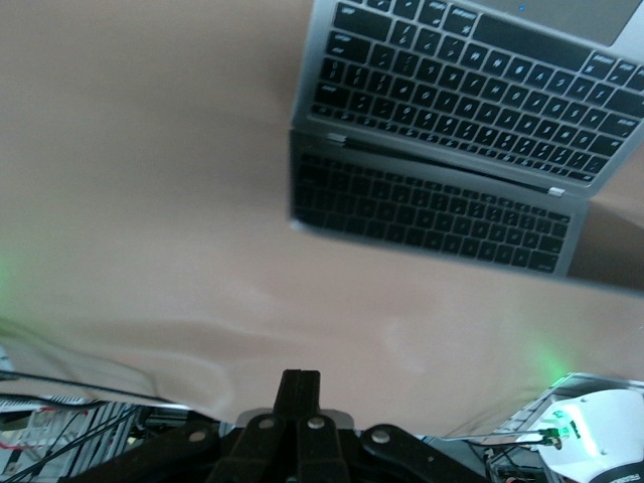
Query: i need the depth for point x=69, y=178
Tell me briefly.
Result: About 35.3 cm from the camera.
Query: Give me the depth of point x=524, y=89. Tell me briefly.
Result: Somewhere near 30.7 cm.
Query: Camera-to-point x=120, y=267 range? Tell me briefly.
Result: Approximately 42.8 cm.
Query: Point x=623, y=407 nearer to the lens than point x=201, y=266? (Y/N)
Result: N
Query: Let me know the depth of point x=94, y=314. Tell me briefly.
Result: 48.0 cm from the camera.
Query: Range to point x=381, y=282? Tell me briefly.
Result: 45.4 cm, roughly.
Query: How long would a straight line from point x=69, y=178 to point x=623, y=407 be? Tell me briefly.
Result: The distance is about 83.7 cm.
